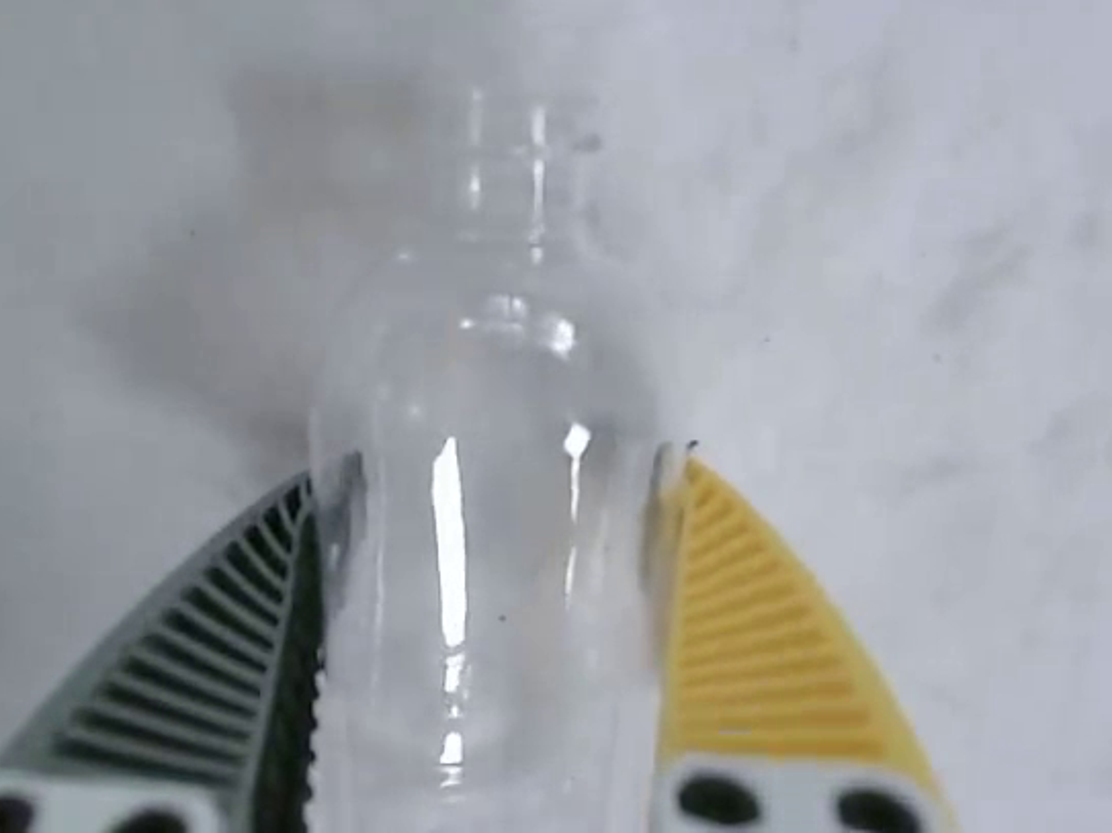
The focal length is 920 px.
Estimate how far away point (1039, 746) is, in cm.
14.6
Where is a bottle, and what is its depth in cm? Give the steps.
Location: (490, 387)
Edge pixels: (314, 461), (654, 461)
Size in the image = 654 - 314 = 340 px
Actual size ≈ 4.6 cm
Depth = focal length * actual size / size in the image = 920 * 4.6 / 340 = 12.4 cm
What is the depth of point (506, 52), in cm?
11.3
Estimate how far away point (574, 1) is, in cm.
11.1
